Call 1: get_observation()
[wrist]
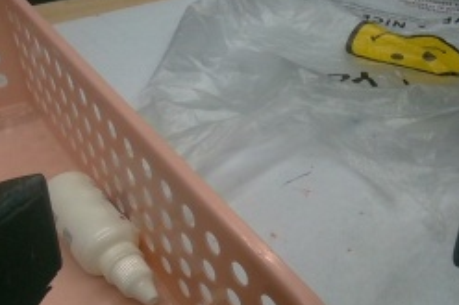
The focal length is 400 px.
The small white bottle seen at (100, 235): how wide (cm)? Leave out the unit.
2.9

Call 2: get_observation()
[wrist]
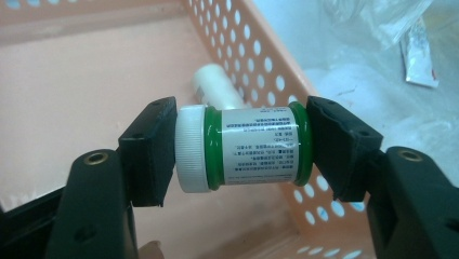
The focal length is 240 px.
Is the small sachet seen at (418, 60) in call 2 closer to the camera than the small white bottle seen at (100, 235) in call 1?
Nope.

